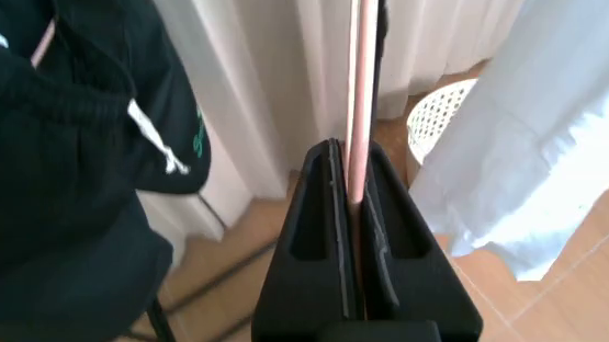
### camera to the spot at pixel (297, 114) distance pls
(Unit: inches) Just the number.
41.8

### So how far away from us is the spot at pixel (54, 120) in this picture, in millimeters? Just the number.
301

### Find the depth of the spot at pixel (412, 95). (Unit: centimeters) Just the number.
137.3

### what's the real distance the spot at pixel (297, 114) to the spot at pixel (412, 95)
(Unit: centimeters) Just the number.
55.3

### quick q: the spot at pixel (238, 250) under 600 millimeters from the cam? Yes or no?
no

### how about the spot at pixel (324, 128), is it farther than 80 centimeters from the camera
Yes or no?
yes

